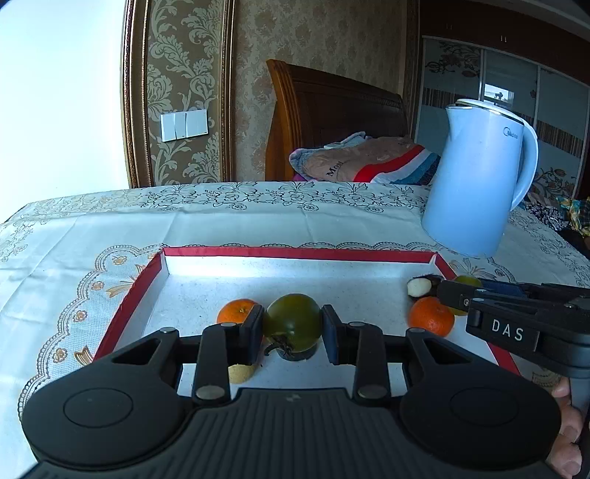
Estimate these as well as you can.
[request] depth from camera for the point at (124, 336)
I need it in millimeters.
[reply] 190 mm
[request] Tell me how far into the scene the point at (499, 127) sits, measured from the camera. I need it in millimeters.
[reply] 278 mm
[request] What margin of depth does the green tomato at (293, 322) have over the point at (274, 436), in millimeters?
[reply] 89 mm
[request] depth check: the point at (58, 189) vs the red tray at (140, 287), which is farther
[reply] The point at (58, 189)
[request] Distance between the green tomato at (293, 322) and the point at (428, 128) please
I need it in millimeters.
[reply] 3752 mm
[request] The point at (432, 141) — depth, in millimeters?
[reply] 3079 mm
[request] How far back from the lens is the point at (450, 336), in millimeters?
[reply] 228 mm
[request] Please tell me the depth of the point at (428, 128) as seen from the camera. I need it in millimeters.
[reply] 3054 mm
